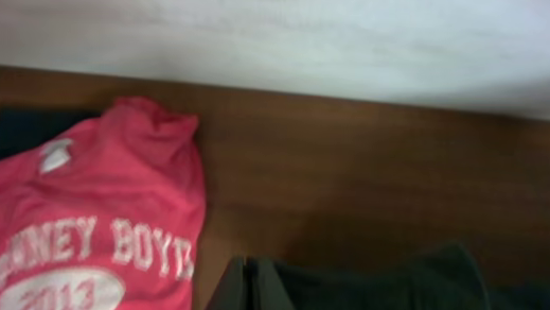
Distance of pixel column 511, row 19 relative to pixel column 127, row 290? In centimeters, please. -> 43.1 cm
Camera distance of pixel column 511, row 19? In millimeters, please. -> 296 mm
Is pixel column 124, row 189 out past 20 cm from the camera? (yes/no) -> yes
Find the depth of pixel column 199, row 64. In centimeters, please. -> 40.8 cm
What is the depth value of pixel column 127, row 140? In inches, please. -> 14.4 in
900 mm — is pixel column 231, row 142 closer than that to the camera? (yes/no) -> yes
